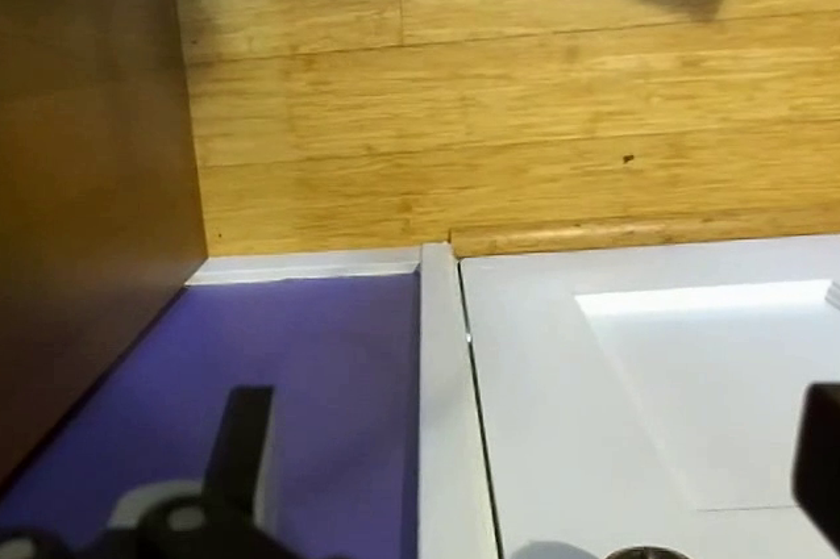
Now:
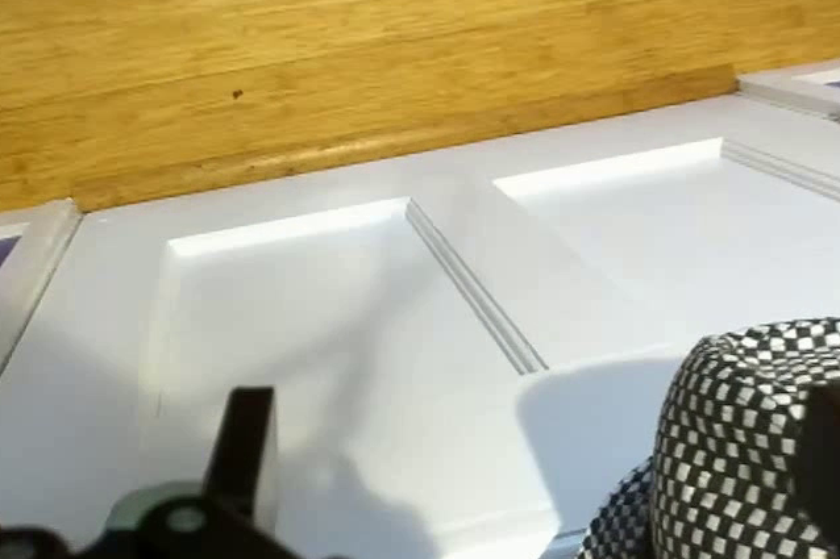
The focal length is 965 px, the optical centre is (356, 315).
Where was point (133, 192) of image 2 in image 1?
[506, 244]
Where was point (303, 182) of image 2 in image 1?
[685, 252]
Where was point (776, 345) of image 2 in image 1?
out of view
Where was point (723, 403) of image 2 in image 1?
out of view
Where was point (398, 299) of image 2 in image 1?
out of view
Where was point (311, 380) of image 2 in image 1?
out of view
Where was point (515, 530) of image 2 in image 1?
out of view
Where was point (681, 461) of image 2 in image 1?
out of view
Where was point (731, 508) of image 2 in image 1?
out of view
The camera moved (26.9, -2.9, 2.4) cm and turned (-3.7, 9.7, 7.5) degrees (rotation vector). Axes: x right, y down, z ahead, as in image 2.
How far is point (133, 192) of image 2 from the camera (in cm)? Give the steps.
Same point in image 1: (506, 244)
Lens distortion: small
Without the rotation = (506, 244) rotated by (3.7, -9.7, -7.5) degrees = (328, 174)
Parallax in x = 328 − 133 = 195 px
Pixels from centre = 328 − 356 = -28 px
Depth = (focal length × move right − pixels from centre × move ahead) / parallax = (965 × 26.9 − (-28) × 2.4) / 195 = (25958.5 − (-67.2)) / 195 = 26025.7 / 195 = 133.5 cm
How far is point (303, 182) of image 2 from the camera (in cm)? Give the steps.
Same point in image 1: (685, 252)
Lens distortion: small
Without the rotation = (685, 252) rotated by (3.7, -9.7, -7.5) degrees = (499, 162)
Parallax in x = 499 − 303 = 196 px
Pixels from centre = 499 − 356 = 143 px
Depth = (focal length × move right − pixels from centre × move ahead) / parallax = (965 × 26.9 − 143 × 2.4) / 196 = (25958.5 − 343.2) / 196 = 25615.3 / 196 = 130.7 cm
